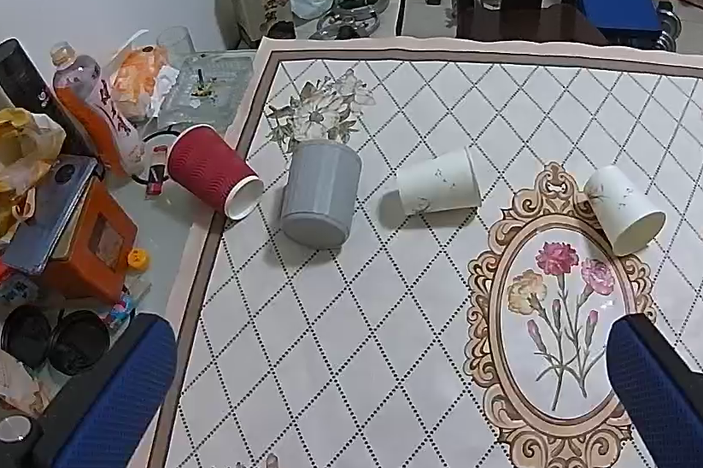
Reading the scene right to left like a line of text, which comes first, the red ribbed cup at (202,160) or the grey cup at (315,214)?
=> the grey cup
If a line-scan sensor read this frame column by column starting from the right edge, which would it capture first, the grey cup at (315,214) or the red ribbed cup at (202,160)?
=> the grey cup
Which way should the camera turn, right or left, for the white paper cup at (623,210) to leave the frame before whatever is at the centre of the current view does?
=> left
